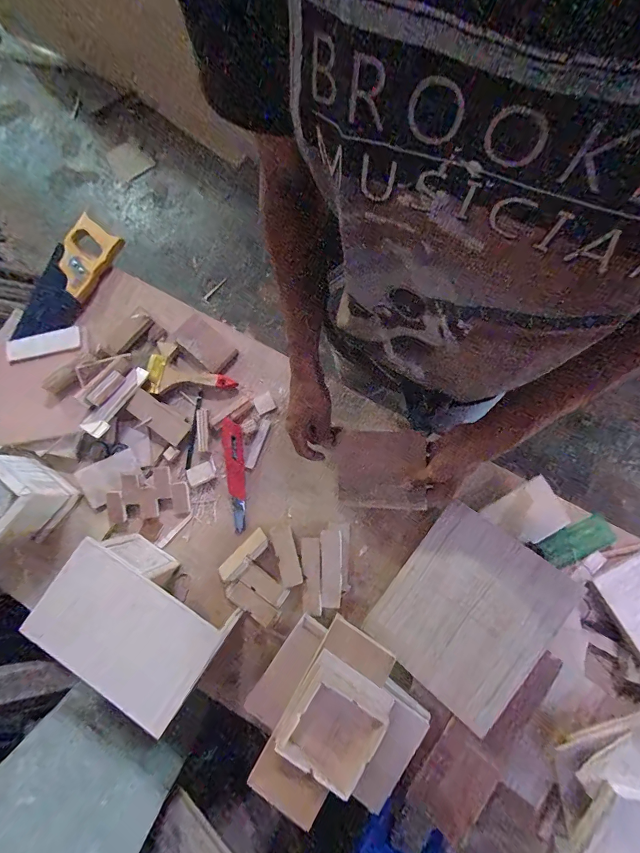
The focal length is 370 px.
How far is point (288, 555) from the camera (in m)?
0.59
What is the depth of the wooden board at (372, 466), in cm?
55.0
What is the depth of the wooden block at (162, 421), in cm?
62.0
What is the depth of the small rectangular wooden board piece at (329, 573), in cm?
59.2
